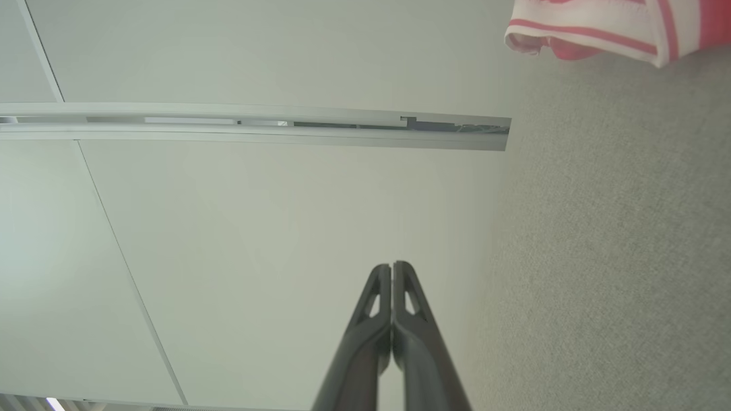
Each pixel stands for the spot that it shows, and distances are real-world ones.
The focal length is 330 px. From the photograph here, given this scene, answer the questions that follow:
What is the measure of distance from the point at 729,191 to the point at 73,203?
119.6 centimetres

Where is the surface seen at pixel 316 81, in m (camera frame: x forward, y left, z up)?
(0.742, 0.105, 0.260)

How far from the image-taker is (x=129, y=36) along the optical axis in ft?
2.436

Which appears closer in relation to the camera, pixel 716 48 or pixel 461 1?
pixel 716 48

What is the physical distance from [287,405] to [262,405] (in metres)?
0.095

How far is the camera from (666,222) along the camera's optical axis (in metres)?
0.160

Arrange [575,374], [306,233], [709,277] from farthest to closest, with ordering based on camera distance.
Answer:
[306,233] → [575,374] → [709,277]

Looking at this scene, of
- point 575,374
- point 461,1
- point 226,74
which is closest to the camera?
point 575,374

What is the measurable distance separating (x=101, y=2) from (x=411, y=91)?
2.131ft

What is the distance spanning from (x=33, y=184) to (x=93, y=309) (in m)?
0.406

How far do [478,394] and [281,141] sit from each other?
64.9cm

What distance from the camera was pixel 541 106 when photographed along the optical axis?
32.4cm

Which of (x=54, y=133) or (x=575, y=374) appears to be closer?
(x=575, y=374)

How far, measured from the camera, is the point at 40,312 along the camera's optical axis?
1057mm

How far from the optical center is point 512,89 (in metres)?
0.689

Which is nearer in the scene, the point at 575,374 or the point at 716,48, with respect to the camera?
the point at 716,48

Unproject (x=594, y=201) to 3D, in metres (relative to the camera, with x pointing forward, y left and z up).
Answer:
(0.220, -0.158, 0.003)

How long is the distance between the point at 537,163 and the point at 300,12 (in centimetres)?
58.2

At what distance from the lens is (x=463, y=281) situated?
0.877 m

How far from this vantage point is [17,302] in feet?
3.441

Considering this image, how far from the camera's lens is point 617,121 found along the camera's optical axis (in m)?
0.205

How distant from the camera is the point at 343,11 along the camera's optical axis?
2.242 feet

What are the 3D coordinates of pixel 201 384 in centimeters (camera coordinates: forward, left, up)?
(114.2, 58.8, -63.6)
